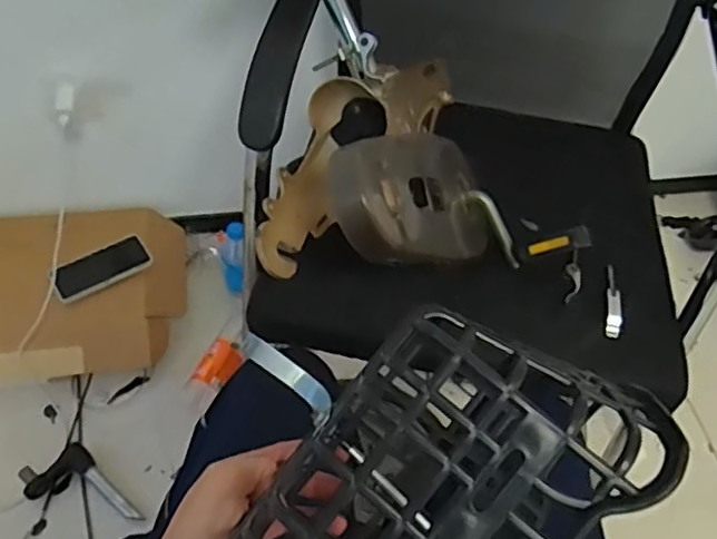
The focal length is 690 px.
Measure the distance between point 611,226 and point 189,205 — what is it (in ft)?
2.600

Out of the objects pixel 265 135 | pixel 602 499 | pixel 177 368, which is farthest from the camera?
pixel 177 368

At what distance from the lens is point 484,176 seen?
1120mm

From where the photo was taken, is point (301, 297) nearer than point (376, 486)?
No

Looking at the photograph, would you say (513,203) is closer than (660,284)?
No

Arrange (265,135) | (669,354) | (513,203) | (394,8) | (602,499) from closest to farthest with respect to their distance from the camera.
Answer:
(602,499) < (265,135) < (669,354) < (394,8) < (513,203)

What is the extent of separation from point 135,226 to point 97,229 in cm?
6.5

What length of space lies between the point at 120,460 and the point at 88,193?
0.465 metres

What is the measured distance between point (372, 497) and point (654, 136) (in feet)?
4.727

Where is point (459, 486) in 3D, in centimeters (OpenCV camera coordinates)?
(4.3, 9.3, 29.7)

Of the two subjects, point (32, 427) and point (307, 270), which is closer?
point (307, 270)

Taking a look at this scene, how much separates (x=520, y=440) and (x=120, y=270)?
39.60 inches

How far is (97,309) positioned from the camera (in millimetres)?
1150

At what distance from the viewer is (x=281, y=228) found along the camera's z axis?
64.5cm

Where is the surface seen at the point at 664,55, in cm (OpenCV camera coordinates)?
(41.0, -28.8, 92.4)

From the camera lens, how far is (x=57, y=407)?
112.6 centimetres

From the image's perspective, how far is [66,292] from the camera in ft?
3.725

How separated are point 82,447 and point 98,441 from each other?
0.065 meters

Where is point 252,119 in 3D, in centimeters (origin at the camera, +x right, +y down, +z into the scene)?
(-10.6, -14.9, 68.6)

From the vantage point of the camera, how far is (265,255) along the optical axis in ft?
2.050

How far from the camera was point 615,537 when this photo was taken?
1097 millimetres

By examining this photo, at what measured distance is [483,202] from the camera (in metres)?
0.791

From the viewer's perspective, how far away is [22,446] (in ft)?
3.534
